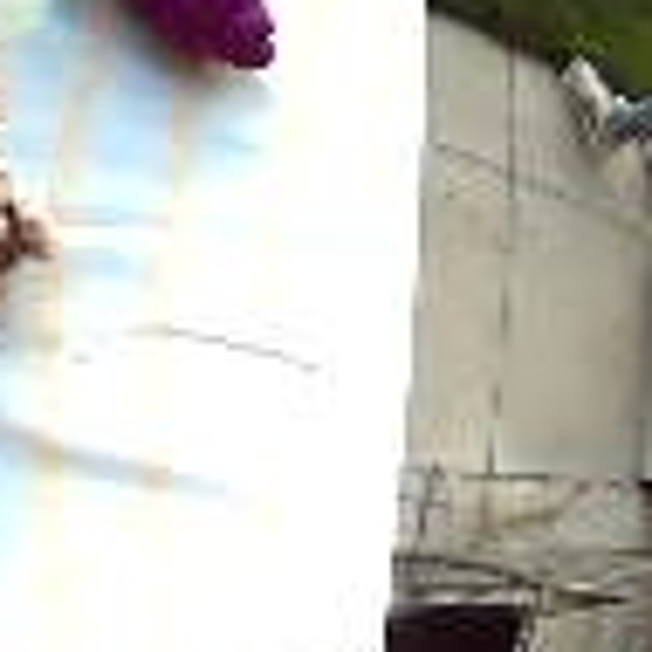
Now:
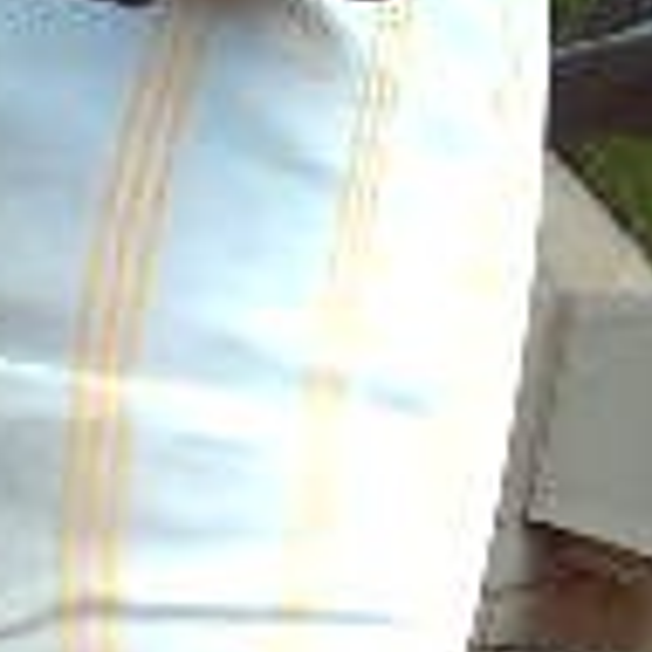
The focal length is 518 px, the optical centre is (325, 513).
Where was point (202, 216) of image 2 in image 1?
[200, 175]
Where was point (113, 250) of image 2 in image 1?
[165, 192]
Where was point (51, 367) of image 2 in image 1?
[143, 234]
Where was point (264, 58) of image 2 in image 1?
[222, 106]
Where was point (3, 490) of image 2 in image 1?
[125, 277]
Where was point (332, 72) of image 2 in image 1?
[258, 103]
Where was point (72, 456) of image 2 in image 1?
[151, 266]
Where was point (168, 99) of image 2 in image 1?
[182, 133]
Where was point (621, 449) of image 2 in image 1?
out of view
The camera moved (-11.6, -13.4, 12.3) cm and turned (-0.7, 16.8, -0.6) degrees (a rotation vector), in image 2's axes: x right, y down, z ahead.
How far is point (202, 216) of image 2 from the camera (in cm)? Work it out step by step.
In image 1: (200, 175)
Lens distortion: too large to triangulate
Depth by eye ≈ 11.1 cm
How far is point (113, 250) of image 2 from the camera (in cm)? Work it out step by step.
In image 1: (165, 192)
Lens distortion: too large to triangulate
Depth by eye ≈ 10.1 cm
